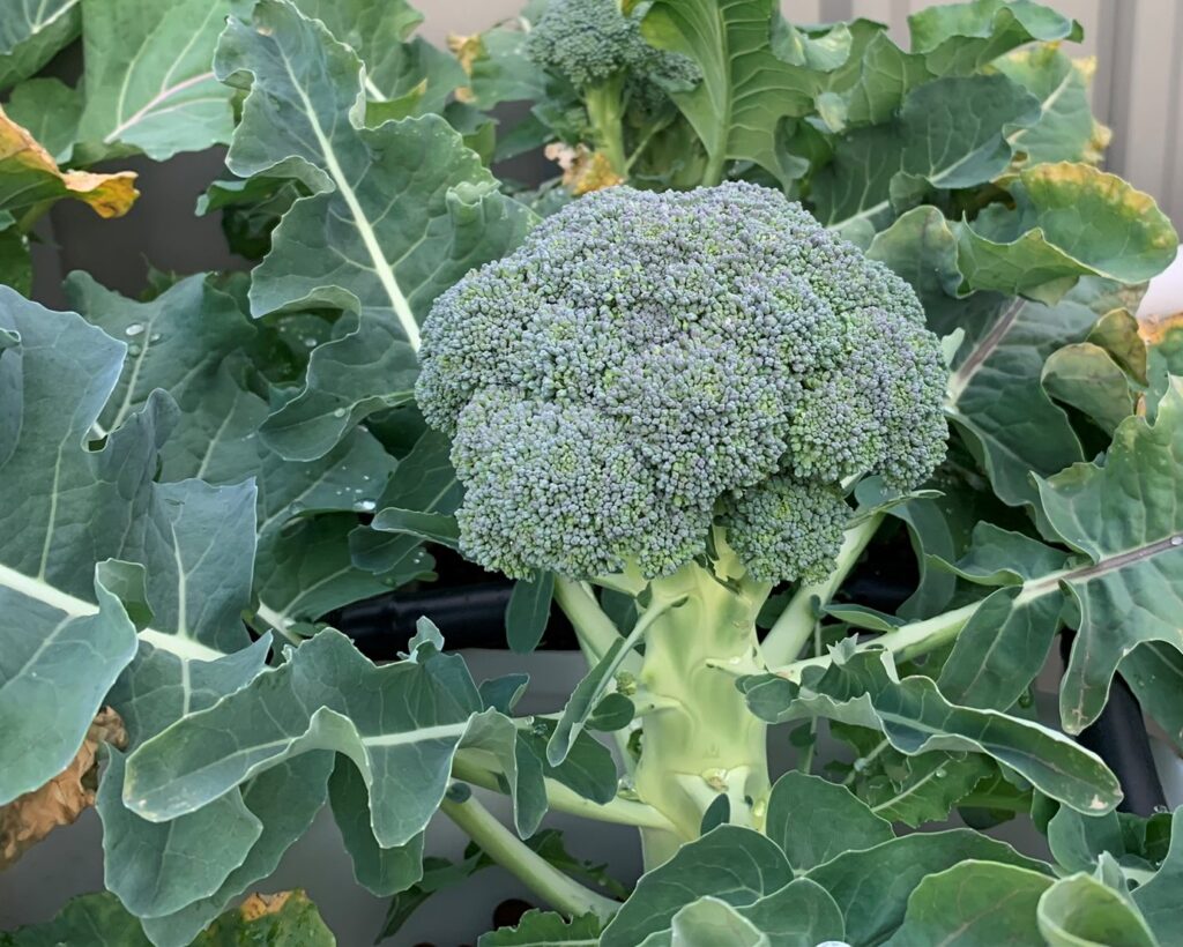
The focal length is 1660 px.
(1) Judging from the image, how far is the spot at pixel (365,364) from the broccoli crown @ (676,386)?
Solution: 5.4 inches
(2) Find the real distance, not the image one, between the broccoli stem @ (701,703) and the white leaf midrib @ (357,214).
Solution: 8.4 inches
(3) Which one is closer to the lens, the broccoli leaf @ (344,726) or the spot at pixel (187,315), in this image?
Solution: the broccoli leaf @ (344,726)
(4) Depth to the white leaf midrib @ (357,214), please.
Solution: 23.6 inches
